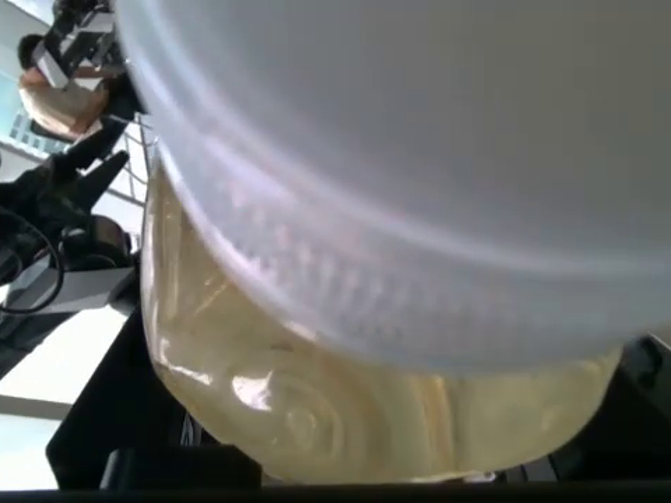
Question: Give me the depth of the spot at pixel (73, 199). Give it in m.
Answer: Looks like 0.463m.

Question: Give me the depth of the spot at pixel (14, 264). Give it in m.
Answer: Looks like 0.444m.

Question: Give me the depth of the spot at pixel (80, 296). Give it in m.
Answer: Looks like 0.478m.

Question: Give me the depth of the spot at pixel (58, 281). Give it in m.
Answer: Looks like 0.461m.

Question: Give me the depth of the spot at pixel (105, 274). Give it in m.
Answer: Looks like 0.491m.

